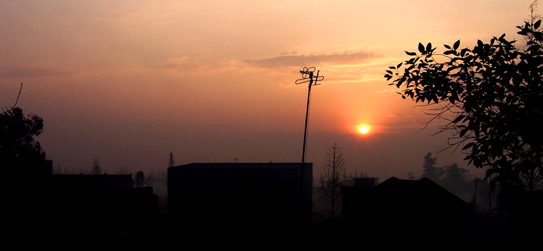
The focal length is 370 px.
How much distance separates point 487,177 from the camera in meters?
6.31

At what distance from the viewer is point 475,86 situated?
7469 millimetres

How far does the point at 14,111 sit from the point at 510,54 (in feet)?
217

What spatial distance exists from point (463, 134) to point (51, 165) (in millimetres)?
50735

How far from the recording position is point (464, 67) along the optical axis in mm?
7586

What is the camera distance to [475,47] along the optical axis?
742 cm

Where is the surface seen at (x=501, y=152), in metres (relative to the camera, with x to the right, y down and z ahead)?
(4.07, 0.48, 6.57)

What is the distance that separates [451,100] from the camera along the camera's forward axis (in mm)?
7637

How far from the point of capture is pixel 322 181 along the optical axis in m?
36.7

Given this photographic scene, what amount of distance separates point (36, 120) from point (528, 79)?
66965mm

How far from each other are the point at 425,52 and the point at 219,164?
39.4m

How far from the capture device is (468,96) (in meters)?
7.30

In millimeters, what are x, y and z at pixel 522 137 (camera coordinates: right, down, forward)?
(4397, 202, 6484)

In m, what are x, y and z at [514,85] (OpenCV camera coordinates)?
(4.41, -0.73, 6.72)

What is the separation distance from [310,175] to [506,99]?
3735 cm

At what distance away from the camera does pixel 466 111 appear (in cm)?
715

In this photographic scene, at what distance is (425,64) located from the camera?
314 inches
